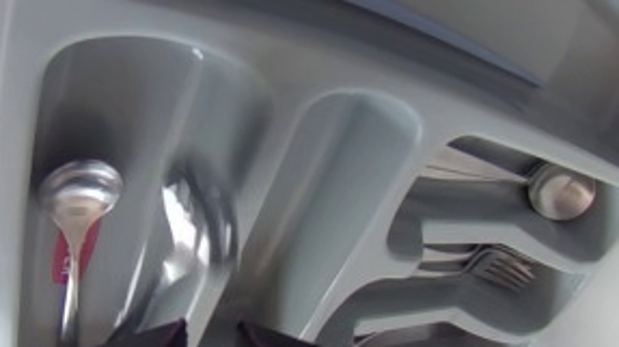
Operator: How far is the spot at pixel [430, 177] from where the picture was taken (inches)?
Robot: 9.1 in
Operator: How far away from the viewer does the spot at pixel [67, 31] sit (inches)?
Robot: 3.7 in
Operator: How far are the spot at pixel [67, 31] and the spot at pixel [458, 251] from each other (inches)?
Robot: 9.6 in
Operator: Now find how far the spot at pixel [126, 287] is from the spot at pixel [63, 29]. Answer in inches.
Robot: 4.5 in
Operator: Quick check: how far is the spot at pixel [300, 169] from the spot at pixel [29, 57] (inches)?
Robot: 4.2 in
Operator: What distance separates the spot at pixel [458, 251] from the camera (inches)?
Robot: 11.0 in
